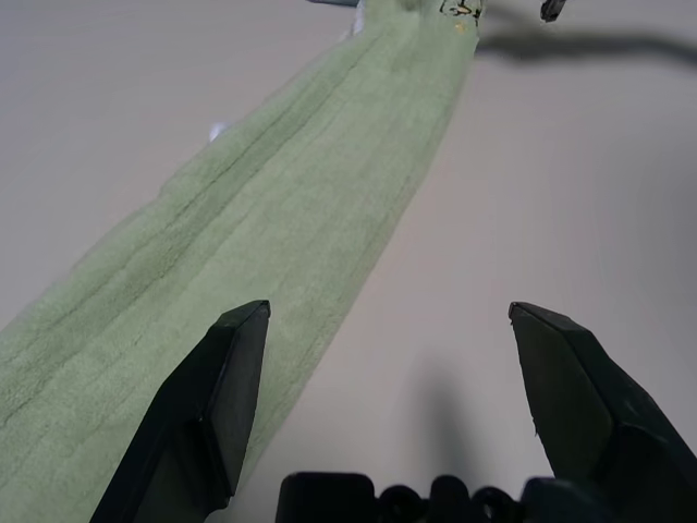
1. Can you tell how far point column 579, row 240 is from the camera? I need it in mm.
around 230 mm
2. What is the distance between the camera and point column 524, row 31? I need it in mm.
around 401 mm
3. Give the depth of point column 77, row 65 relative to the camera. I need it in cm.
around 32.9 cm
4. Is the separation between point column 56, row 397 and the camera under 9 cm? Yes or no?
no
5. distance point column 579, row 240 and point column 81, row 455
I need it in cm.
around 24.4 cm
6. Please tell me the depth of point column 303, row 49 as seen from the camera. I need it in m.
around 0.355 m
